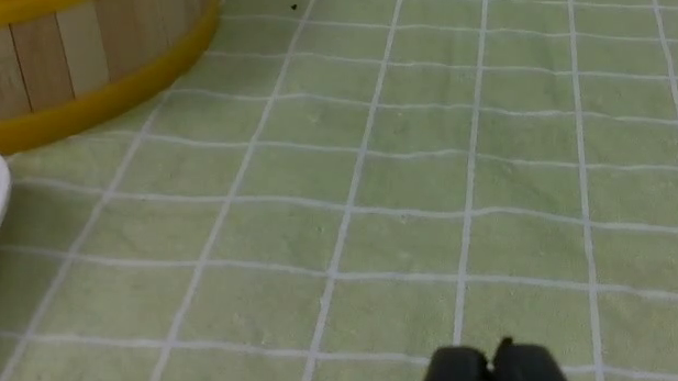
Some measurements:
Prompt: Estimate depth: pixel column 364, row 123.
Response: It's 17.5 inches away.

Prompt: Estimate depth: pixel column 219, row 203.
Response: It's 15.8 inches away.

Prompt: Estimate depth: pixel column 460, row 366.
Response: It's 4.3 inches away.

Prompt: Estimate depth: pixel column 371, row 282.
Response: It's 14.2 inches away.

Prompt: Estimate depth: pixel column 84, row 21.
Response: It's 16.7 inches away.

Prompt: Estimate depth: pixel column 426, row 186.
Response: It's 15.9 inches away.

